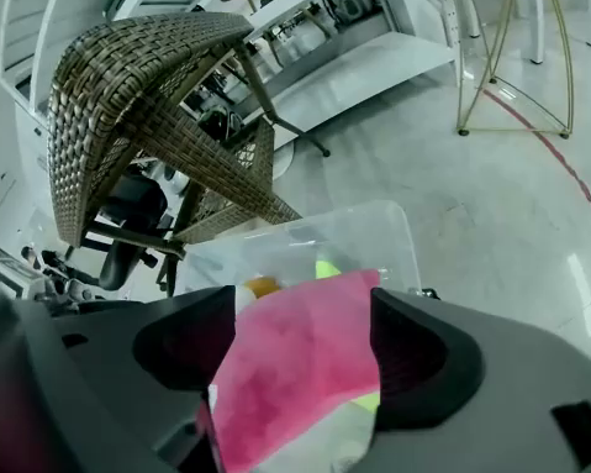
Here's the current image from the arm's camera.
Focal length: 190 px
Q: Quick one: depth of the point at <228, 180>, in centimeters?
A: 27.3
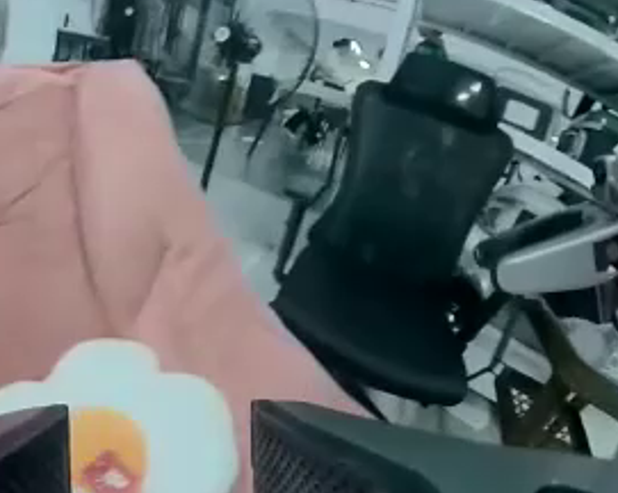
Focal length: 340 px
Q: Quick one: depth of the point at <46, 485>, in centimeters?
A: 6.1
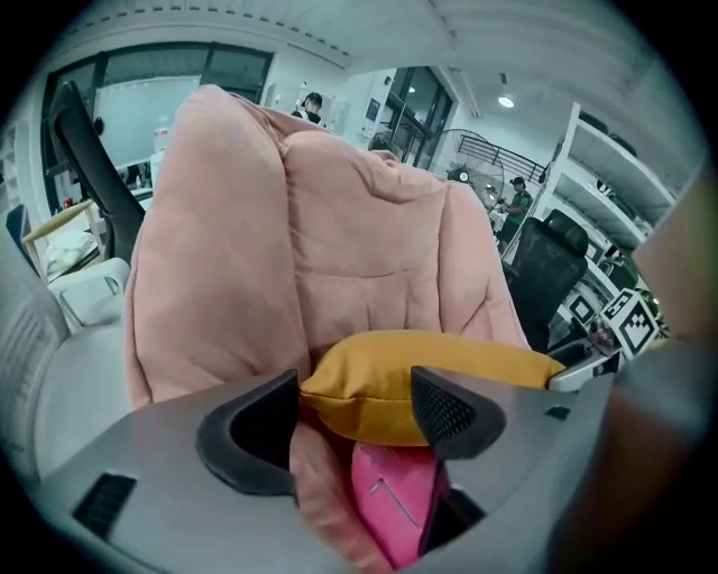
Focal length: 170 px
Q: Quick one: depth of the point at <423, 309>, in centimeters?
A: 36.2
